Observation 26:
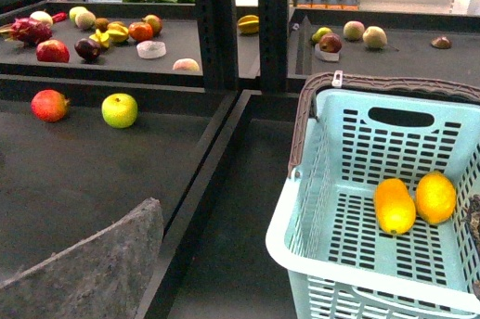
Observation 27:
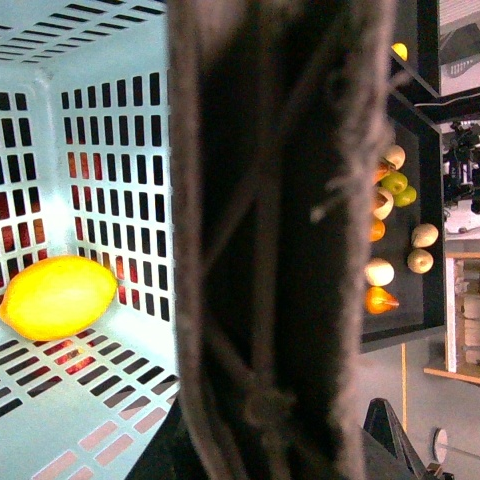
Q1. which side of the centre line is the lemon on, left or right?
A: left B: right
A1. A

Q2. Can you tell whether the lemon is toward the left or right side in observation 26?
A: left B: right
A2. B

